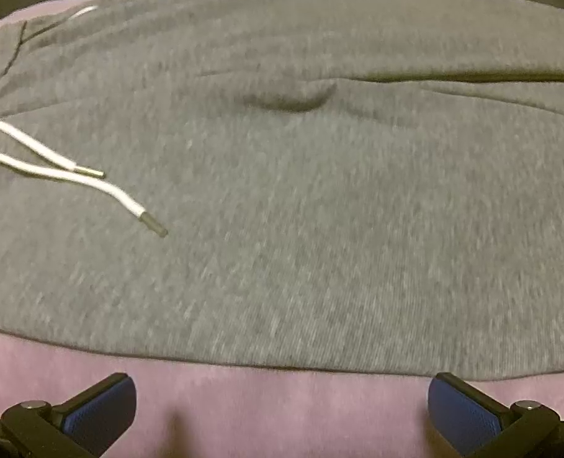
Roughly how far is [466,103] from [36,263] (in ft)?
1.055

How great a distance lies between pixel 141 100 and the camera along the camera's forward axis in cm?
34.4

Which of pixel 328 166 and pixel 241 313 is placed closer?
pixel 241 313

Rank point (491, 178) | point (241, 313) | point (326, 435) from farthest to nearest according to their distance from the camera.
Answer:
point (491, 178), point (241, 313), point (326, 435)

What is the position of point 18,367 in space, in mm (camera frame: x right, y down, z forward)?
(-131, 66, 195)

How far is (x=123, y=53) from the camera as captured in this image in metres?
0.411

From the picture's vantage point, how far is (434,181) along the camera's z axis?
271 millimetres

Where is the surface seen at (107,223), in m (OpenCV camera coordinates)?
(-0.101, -0.005, 0.254)

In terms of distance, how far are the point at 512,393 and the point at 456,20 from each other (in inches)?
16.10

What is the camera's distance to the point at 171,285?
224mm

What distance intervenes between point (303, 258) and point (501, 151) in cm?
16.7

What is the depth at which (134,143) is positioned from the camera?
306 mm

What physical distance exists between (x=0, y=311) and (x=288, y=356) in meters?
0.157

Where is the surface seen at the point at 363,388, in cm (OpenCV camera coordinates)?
(3.5, 6.8, 18.9)

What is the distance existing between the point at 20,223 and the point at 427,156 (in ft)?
0.866

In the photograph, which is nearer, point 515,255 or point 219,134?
point 515,255

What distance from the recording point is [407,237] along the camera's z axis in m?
0.241

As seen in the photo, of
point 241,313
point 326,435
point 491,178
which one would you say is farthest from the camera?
point 491,178

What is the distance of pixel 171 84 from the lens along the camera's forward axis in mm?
357

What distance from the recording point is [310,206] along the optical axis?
10.10 inches

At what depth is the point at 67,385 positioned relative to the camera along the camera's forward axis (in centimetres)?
18.9

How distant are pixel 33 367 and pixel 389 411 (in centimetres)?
16.9

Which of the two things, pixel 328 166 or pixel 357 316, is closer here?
pixel 357 316
